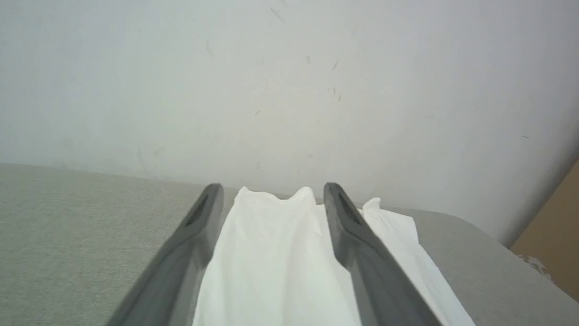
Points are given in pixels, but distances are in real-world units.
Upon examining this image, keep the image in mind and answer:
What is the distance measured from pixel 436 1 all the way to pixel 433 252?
517 millimetres

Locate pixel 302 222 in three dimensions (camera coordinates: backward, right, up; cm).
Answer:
(-38.3, 1.9, -8.8)

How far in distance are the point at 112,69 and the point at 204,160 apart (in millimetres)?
254

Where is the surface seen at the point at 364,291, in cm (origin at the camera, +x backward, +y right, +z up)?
(-6.6, 1.9, -3.3)

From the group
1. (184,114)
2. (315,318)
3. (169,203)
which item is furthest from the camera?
(184,114)

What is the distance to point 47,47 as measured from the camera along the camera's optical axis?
16.56 inches

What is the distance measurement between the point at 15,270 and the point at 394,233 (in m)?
0.48

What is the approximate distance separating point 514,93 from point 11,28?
114.0 cm

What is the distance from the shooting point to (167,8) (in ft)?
1.43

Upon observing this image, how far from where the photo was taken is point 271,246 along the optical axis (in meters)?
0.33

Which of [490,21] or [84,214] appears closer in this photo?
[84,214]

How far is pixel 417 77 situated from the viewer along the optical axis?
2.000 ft

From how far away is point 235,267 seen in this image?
0.957 ft

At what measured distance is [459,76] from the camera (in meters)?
0.64

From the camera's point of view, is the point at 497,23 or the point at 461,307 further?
the point at 497,23

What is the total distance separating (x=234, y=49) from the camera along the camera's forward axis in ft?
1.62

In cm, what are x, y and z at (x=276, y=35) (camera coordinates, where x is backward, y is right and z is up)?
(-49.8, -2.7, 25.4)

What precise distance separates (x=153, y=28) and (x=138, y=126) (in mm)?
197

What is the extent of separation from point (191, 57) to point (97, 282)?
0.40 m

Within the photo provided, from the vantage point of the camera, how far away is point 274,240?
0.34 meters

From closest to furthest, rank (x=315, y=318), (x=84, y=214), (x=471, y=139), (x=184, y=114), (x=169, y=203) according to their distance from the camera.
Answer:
1. (x=315, y=318)
2. (x=84, y=214)
3. (x=169, y=203)
4. (x=184, y=114)
5. (x=471, y=139)

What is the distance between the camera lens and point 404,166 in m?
0.72
